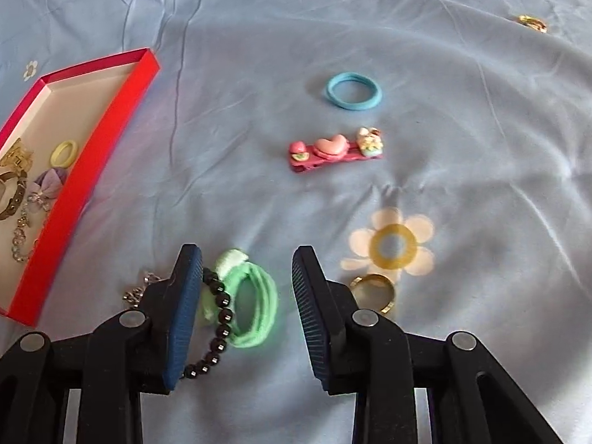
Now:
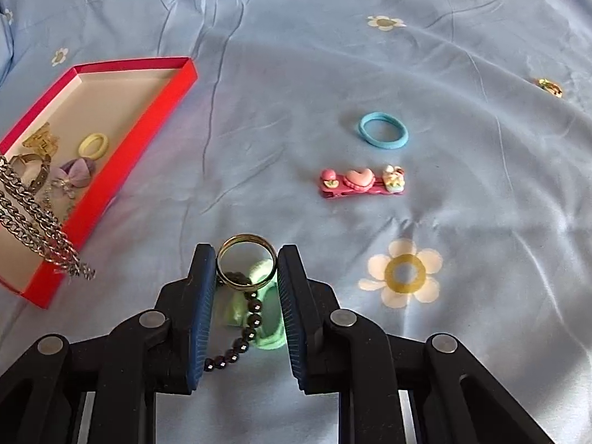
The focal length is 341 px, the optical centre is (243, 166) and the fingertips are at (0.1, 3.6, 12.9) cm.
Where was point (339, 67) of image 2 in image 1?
[303, 33]
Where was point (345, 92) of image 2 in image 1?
[310, 57]
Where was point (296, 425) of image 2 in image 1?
[282, 429]
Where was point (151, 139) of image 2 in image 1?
[117, 138]
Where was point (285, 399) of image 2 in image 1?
[269, 402]
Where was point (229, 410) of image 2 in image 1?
[212, 414]
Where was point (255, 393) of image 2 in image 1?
[236, 395]
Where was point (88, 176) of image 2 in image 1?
[60, 186]
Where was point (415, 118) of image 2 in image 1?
[388, 73]
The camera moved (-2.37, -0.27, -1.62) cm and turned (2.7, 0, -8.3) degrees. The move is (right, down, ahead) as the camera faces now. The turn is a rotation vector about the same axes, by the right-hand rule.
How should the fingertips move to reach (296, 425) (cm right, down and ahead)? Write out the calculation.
Same point in image 1: (282, 429)
Lens distortion: too large to triangulate
Estimated depth ≈ 12.1 cm
Right of the camera ≈ 2.4 cm
Down from the camera ≈ 11.8 cm
Offset = (right, down, depth) - fingertips = (2.4, 11.8, 12.1) - (0.1, 3.6, 12.9) = (2.3, 8.2, -0.8) cm
Between the fingers? no
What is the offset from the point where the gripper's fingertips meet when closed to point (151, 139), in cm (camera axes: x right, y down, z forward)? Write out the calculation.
Same point in image 1: (117, 138)
Lens distortion: too large to triangulate
Estimated depth ≈ 31.6 cm
Right of the camera ≈ -8.8 cm
Down from the camera ≈ -2.5 cm
Offset = (right, down, depth) - fingertips = (-8.8, -2.5, 31.6) - (0.1, 3.6, 12.9) = (-8.9, -6.1, 18.7) cm
Between the fingers? no
